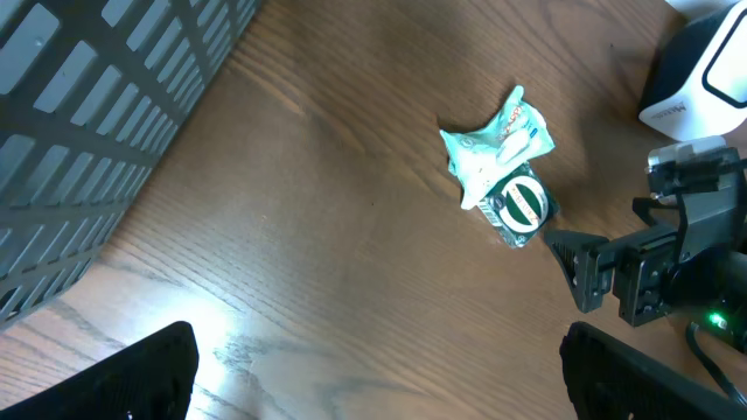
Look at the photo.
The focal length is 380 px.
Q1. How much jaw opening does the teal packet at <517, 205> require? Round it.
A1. 7 centimetres

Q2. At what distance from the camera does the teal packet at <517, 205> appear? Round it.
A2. 38 centimetres

